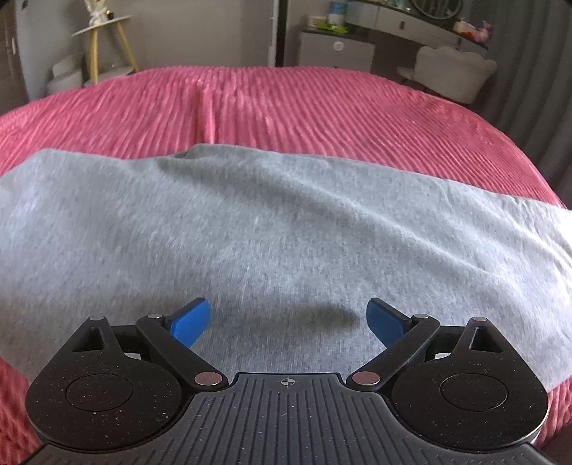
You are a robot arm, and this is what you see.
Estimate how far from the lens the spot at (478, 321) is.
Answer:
It's 80 millimeters away.
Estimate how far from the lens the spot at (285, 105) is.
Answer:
It's 396 millimeters away.
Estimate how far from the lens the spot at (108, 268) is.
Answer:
It's 177 millimeters away.
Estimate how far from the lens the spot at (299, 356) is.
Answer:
It's 157 millimeters away.
